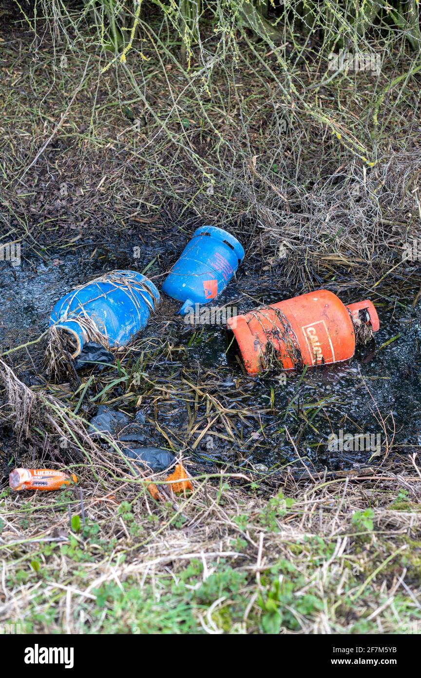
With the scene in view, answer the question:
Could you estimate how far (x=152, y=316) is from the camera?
12.2 feet

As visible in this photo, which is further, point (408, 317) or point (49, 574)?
point (408, 317)

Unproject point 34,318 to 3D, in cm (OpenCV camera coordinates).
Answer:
(-119, -14, 379)

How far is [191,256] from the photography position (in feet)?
12.6

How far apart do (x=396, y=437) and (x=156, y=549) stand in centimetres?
155

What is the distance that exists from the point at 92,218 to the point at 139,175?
582 mm

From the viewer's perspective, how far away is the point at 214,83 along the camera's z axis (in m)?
5.04

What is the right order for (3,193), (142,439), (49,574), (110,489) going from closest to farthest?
(49,574), (110,489), (142,439), (3,193)

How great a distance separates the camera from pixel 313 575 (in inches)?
72.2

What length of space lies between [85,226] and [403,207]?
2519 mm

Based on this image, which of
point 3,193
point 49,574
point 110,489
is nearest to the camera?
point 49,574

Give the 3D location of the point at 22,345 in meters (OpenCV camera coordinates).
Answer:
(-1.15, 0.04, 3.40)

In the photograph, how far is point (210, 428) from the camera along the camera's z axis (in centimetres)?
300

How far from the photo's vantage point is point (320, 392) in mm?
3232

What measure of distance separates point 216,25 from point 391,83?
6.53 ft

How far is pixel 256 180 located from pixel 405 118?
1410mm

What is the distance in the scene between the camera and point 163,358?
11.3ft

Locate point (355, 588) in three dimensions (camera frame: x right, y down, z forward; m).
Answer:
(0.48, 0.82, 1.82)

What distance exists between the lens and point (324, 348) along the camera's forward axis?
10.8ft

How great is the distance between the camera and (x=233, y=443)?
293 cm

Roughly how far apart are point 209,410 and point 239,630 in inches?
58.9

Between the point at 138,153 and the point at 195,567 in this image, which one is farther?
the point at 138,153

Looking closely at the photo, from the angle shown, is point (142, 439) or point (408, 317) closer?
point (142, 439)
